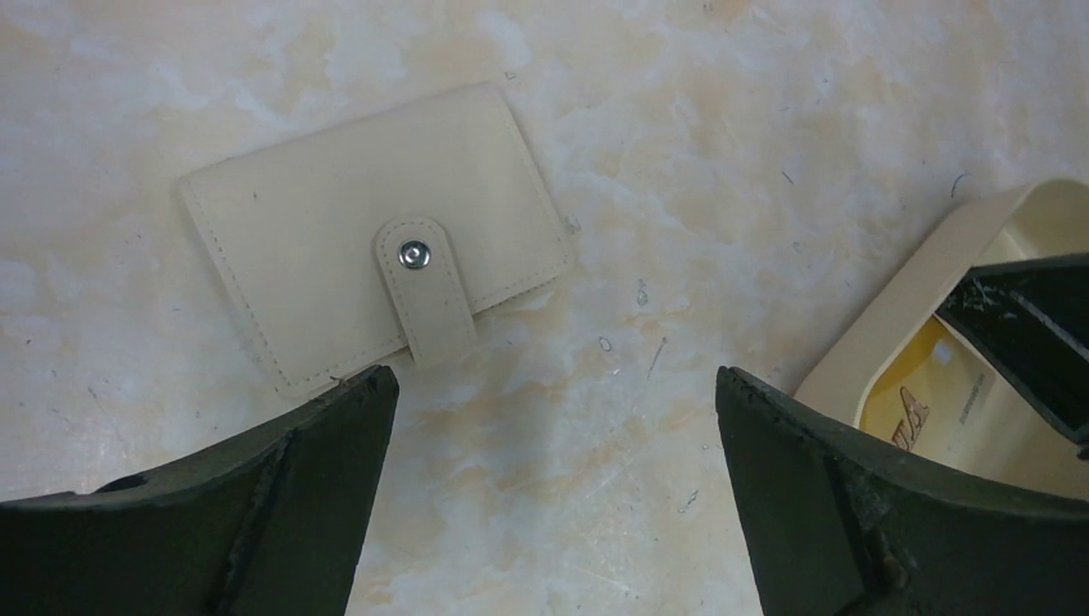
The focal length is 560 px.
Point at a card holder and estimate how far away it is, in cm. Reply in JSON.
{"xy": [374, 236], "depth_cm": 17.2}
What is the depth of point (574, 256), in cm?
21.1
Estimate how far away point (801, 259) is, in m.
0.241
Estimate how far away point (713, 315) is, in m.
0.225
